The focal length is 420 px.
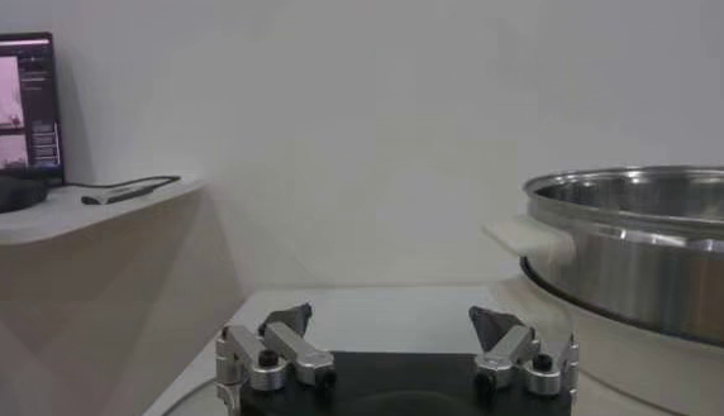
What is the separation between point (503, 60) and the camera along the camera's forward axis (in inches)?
25.20

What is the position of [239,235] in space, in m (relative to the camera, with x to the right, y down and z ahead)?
(-0.216, 0.049, 0.748)

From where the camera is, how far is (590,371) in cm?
28.5

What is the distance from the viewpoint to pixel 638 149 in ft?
2.087

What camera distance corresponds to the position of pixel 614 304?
253 millimetres

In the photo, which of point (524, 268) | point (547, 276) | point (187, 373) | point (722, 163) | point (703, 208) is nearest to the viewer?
point (547, 276)

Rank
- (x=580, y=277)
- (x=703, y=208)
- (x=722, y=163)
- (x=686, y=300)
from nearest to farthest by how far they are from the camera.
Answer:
(x=686, y=300) → (x=580, y=277) → (x=703, y=208) → (x=722, y=163)

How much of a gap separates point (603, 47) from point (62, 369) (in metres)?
1.149

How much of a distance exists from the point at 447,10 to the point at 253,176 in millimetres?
413

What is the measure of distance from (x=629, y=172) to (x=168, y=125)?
69.1cm

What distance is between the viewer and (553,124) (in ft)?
2.125

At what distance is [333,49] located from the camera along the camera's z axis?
0.667m

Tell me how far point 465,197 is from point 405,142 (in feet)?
0.443

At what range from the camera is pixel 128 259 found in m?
0.783

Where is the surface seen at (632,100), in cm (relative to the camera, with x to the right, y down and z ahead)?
(41.9, -16.7, 62.6)

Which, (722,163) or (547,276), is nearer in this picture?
(547,276)

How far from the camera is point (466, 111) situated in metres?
0.661

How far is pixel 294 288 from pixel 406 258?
0.208 metres

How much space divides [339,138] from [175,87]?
290mm

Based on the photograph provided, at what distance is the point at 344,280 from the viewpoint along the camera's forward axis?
739 mm

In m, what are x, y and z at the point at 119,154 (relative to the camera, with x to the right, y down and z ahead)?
(-0.424, -0.093, 0.743)

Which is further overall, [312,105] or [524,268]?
[312,105]

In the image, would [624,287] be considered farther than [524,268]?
No
